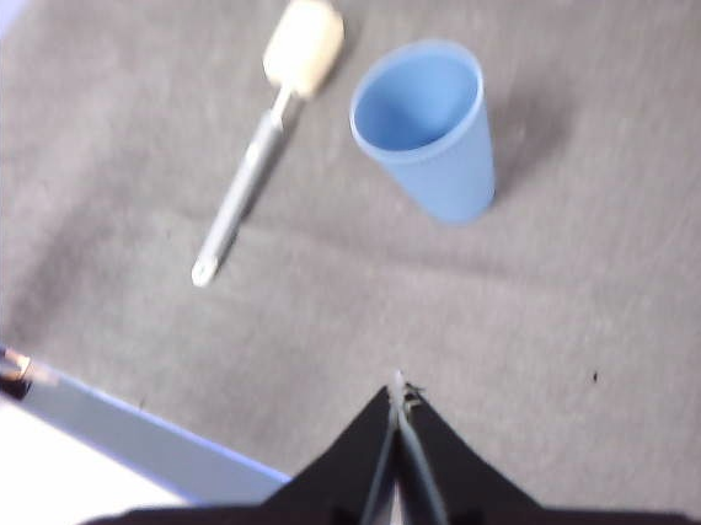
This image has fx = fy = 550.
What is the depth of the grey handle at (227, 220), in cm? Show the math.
Real size: about 16.6 cm
Opposite edges: (197, 286), (276, 117)
Size in pixels = sqrt((276 - 197)^2 + (286 - 117)^2) = 187 px
Distance from the camera = focal length * real size / size in pixels = 550 * 16.6 / 187 = 48.8 cm
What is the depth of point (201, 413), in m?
0.433
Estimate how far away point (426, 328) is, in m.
0.392
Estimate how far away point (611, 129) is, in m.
0.396
